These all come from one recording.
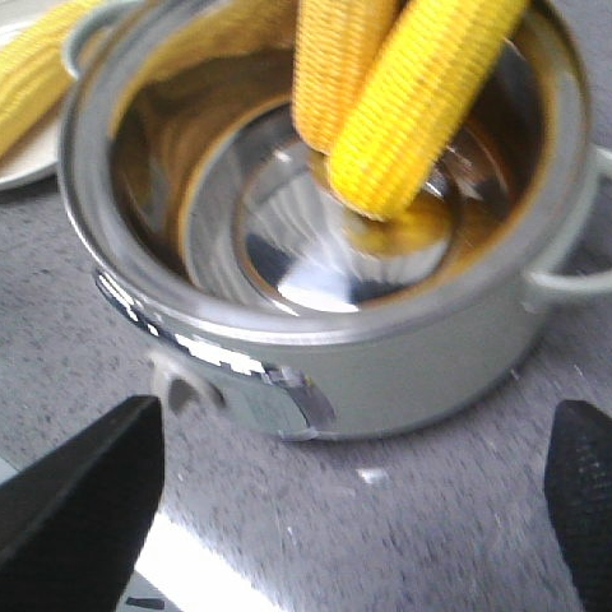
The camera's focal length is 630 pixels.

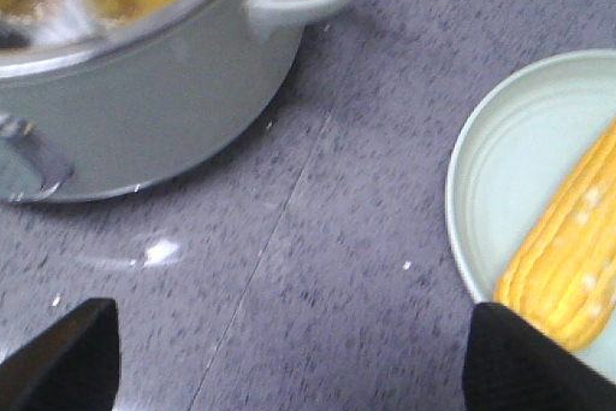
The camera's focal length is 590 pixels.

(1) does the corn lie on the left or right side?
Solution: right
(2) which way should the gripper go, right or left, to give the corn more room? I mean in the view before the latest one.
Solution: right
